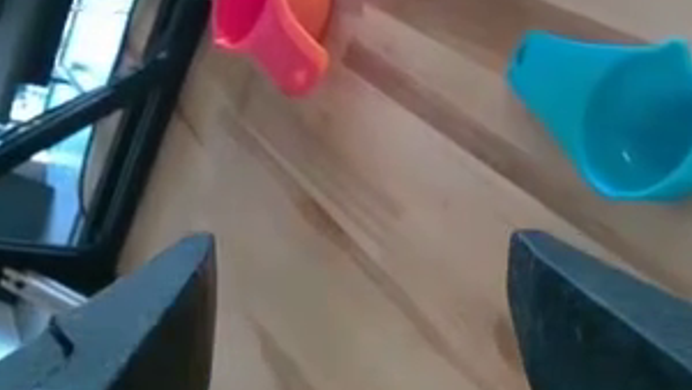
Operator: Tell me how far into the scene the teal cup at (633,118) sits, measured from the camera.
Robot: around 0.316 m
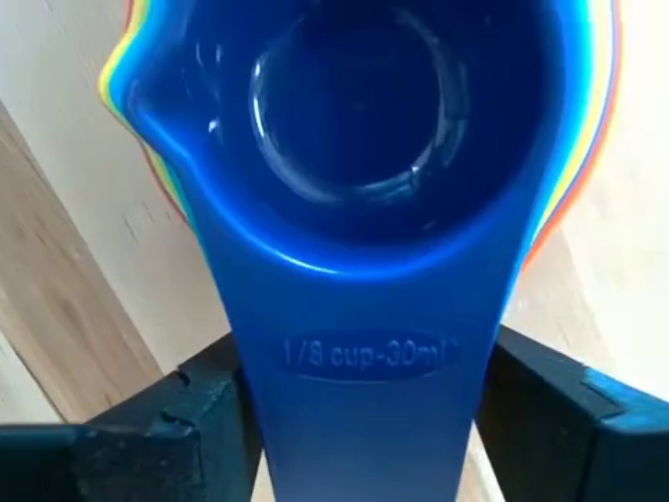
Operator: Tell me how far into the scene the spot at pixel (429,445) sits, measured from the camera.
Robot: around 0.082 m
